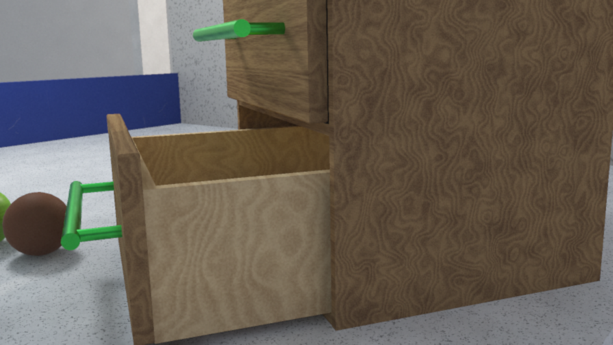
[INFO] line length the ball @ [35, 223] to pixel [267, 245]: 25 cm.
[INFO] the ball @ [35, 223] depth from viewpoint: 50 cm.
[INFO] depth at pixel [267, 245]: 36 cm.
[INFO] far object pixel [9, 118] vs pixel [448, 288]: Pixel [9, 118].
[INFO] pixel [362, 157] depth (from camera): 36 cm.
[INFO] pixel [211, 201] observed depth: 35 cm.
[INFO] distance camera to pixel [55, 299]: 43 cm.
